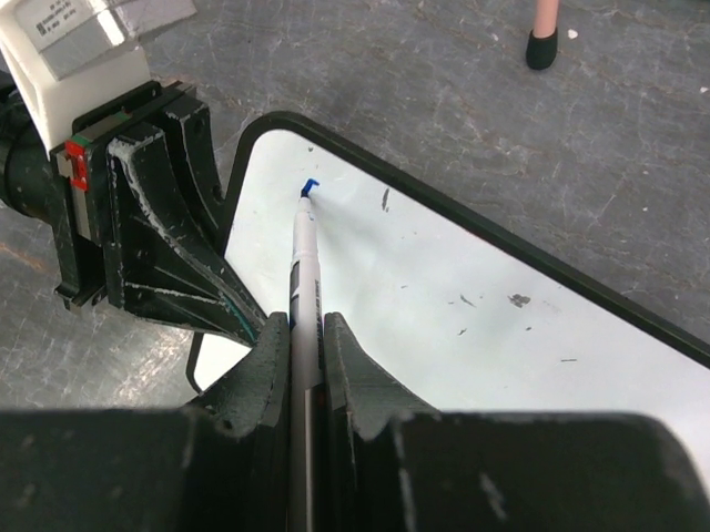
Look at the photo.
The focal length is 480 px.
### What depth would a depth sensor at the camera report for the spot at pixel (67, 339)?
12.7 inches

### Distance between the spot at pixel (401, 466) and the blue marker at pixel (302, 261) please
4.7 inches

### How far does the spot at pixel (709, 339) sit from the spot at pixel (675, 313)?
1.1 inches

### please estimate depth for the blue marker at pixel (302, 261)
6.1 inches

